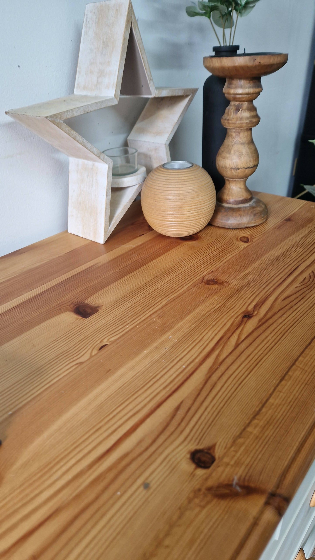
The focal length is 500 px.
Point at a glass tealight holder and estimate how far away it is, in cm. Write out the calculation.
Location: (122, 160)
Opposite edges: (109, 148), (135, 171)
Span in the image = √((135 − 109)² + (171 − 148)²) = 35 px
True span ≈ 5.0 cm
Depth = focal length × true span ÷ span in the image = 500 × 5.0 ÷ 35 = 71.4 cm
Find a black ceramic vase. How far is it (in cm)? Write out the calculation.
Location: (215, 117)
Opposite edges: (216, 190), (220, 47)
Span in the image = √((220 − 216)² + (190 − 47)²) = 143 px
True span ≈ 21.1 cm
Depth = focal length × true span ÷ span in the image = 500 × 21.1 ÷ 143 = 73.8 cm
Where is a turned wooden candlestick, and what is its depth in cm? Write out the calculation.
Location: (240, 135)
Opposite edges: (235, 226), (244, 55)
Span in the image = √((244 − 235)² + (226 − 55)²) = 171 px
True span ≈ 23.4 cm
Depth = focal length × true span ÷ span in the image = 500 × 23.4 ÷ 171 = 68.4 cm
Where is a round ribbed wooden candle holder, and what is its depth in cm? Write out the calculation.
Location: (178, 199)
Opposite edges: (163, 234), (194, 163)
Span in the image = √((194 − 163)² + (234 − 163)²) = 77 px
True span ≈ 10.0 cm
Depth = focal length × true span ÷ span in the image = 500 × 10.0 ÷ 77 = 64.9 cm
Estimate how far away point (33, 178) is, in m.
0.674
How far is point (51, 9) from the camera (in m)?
0.625
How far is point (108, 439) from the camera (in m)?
0.430
